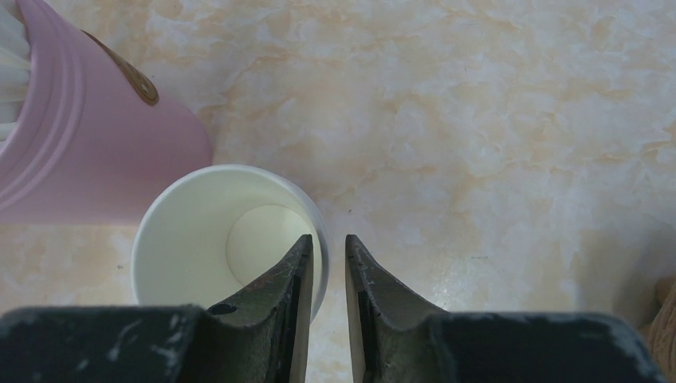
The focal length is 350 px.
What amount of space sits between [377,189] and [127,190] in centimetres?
16.8

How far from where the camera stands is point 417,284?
0.262 meters

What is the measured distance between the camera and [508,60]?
10.90 inches

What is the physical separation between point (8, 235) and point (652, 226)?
1.670 feet

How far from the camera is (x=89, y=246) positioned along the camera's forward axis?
10.81 inches

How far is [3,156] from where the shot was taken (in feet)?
0.404

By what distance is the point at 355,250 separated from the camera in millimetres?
123

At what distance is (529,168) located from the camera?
26.7 cm

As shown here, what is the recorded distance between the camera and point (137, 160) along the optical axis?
188mm

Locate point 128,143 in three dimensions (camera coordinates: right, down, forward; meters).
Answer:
(-0.109, -0.026, 0.177)

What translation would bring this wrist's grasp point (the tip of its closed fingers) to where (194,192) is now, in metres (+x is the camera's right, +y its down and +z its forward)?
(-0.065, -0.021, 0.016)

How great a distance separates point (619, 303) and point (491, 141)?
0.502ft

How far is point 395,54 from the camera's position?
28.1 centimetres

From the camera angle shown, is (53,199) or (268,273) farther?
(53,199)

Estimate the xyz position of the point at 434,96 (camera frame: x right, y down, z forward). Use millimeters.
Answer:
(77, -78, 276)

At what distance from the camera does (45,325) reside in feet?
0.107

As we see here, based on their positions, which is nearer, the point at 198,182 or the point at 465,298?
the point at 198,182

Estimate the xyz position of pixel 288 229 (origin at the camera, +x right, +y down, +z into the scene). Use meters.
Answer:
(-0.034, 0.024, 0.237)

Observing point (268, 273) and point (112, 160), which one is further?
point (112, 160)

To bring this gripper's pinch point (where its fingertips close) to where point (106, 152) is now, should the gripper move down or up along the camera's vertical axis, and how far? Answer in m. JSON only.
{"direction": "up", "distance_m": 0.041}

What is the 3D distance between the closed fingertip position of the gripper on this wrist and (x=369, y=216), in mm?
123

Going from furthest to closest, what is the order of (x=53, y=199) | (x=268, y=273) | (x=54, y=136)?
(x=53, y=199) > (x=54, y=136) > (x=268, y=273)

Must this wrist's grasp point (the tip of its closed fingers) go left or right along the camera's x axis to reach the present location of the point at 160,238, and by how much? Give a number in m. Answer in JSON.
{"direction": "left", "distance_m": 0.080}

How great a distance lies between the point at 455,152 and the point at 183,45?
242 millimetres

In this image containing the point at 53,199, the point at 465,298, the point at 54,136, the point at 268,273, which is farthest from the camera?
the point at 465,298

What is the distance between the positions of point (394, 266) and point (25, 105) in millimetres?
228

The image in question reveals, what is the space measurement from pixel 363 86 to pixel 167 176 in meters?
0.162
